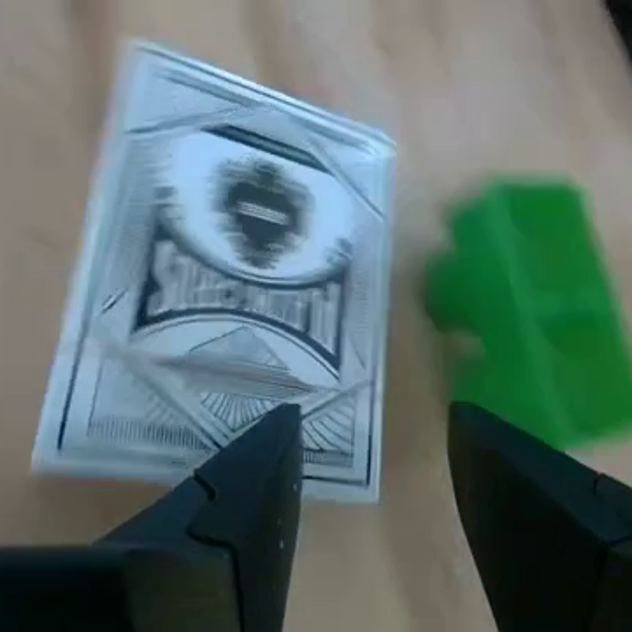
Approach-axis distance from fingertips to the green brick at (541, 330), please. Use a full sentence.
Measured along the approach axis, the fingertips are short of the green brick at (541, 330) by 21 mm.

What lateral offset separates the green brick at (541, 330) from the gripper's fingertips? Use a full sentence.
The left-right offset of the green brick at (541, 330) with respect to the end effector is 40 mm right.

